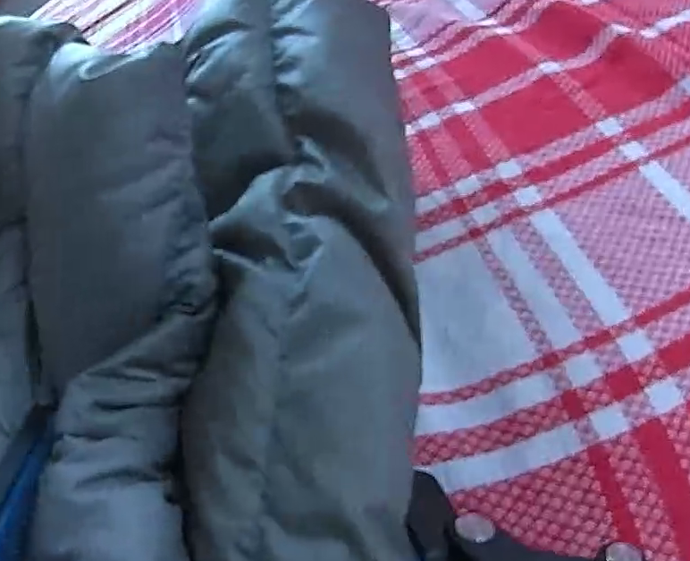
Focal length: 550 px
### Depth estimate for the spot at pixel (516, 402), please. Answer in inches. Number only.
4.6

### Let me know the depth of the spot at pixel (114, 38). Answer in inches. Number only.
18.1

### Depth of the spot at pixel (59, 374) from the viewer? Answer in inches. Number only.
4.2

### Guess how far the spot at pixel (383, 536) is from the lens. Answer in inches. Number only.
3.2

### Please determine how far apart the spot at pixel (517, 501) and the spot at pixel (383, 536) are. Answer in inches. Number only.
1.4

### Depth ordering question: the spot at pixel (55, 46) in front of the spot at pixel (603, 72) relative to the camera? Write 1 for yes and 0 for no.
1

